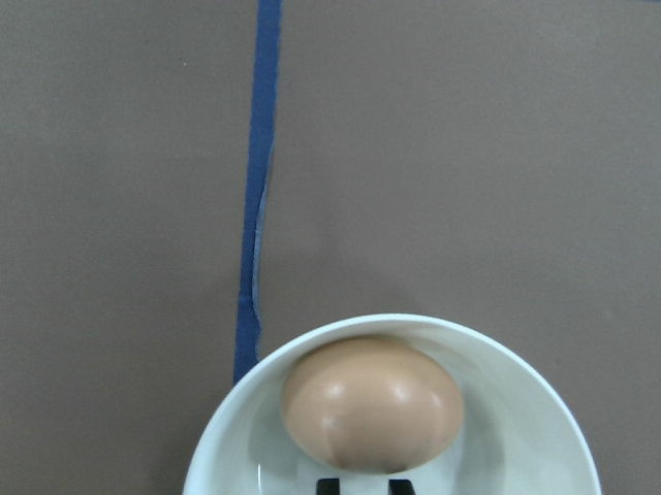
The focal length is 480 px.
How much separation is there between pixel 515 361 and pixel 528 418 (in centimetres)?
2.2

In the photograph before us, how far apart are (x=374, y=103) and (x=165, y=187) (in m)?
0.090

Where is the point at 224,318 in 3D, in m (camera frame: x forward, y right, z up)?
(0.187, -0.041, -0.026)

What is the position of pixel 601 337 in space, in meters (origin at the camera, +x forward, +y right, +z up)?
(0.191, 0.108, -0.035)

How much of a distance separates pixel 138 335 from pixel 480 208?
0.144 metres

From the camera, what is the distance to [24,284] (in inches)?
7.34

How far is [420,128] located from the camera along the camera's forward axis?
0.196m

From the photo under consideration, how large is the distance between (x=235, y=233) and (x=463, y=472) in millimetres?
126

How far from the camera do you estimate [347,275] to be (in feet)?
0.624

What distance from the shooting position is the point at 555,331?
0.625 ft

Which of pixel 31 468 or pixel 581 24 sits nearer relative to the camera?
pixel 31 468

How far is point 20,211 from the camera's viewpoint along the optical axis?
0.189 meters

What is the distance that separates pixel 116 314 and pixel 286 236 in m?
0.072

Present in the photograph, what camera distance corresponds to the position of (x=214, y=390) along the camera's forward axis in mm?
185

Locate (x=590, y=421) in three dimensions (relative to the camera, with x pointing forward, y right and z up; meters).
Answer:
(0.188, 0.102, -0.067)

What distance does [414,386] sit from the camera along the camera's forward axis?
0.478 ft

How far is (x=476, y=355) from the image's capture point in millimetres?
165

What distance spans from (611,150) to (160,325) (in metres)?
0.195

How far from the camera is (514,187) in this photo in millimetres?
195
